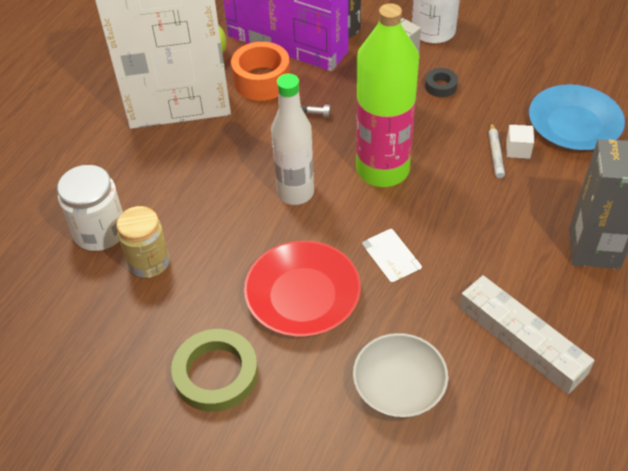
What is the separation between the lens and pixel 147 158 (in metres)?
1.451

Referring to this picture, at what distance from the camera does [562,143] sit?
1.421m

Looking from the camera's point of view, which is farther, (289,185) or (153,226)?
(289,185)

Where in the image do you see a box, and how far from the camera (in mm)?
(611, 203), 1172 mm

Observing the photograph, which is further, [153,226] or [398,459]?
[153,226]

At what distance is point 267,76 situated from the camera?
1.499 m

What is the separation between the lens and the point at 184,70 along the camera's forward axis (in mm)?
1418

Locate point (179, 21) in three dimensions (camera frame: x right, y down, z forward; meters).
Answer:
(-0.207, -0.332, 1.343)

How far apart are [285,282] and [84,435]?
1.153 ft

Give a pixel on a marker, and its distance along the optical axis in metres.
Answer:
[496, 151], 1.417 metres

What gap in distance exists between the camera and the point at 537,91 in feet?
5.010

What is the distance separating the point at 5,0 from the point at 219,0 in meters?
0.429

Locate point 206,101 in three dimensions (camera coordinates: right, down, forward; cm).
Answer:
(-18.2, -22.8, 147.7)

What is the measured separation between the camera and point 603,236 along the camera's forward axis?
4.030 ft

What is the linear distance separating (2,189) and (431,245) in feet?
2.293

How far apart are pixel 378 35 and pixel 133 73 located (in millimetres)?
435

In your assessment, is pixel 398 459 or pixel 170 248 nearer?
pixel 398 459

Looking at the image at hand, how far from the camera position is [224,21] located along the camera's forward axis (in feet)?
5.496

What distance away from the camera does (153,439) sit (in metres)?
1.132
